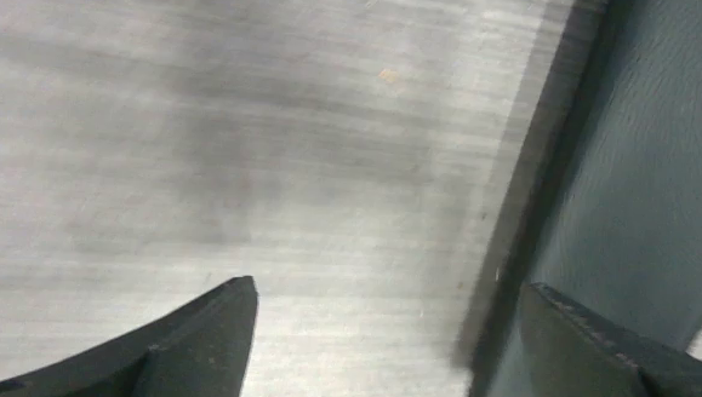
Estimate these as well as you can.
**Depth estimate for the spot at pixel <198, 259>, please. Report lengths in mm.**
166 millimetres

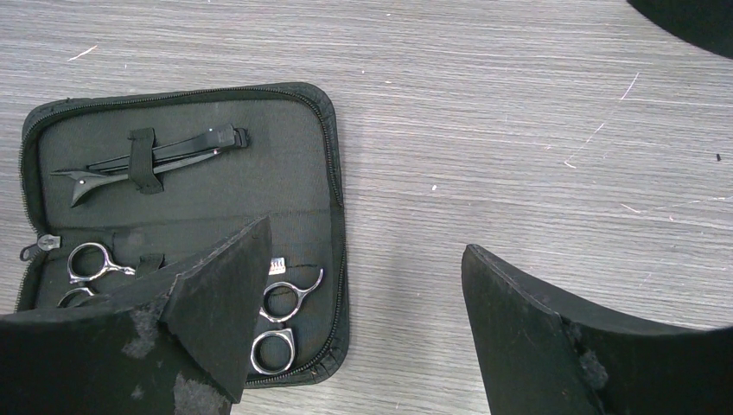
**Depth estimate for the case at <277, 173>, please. Report lengths in mm.**
257 millimetres

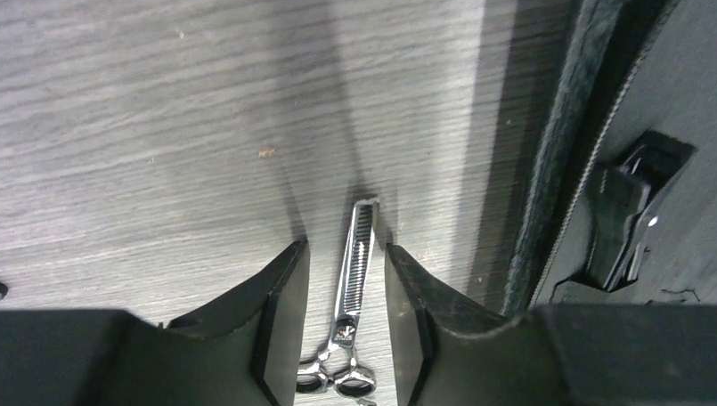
**Depth estimate for the thinning scissors at <355, 272>, please. Report lengths in mm.**
160 millimetres

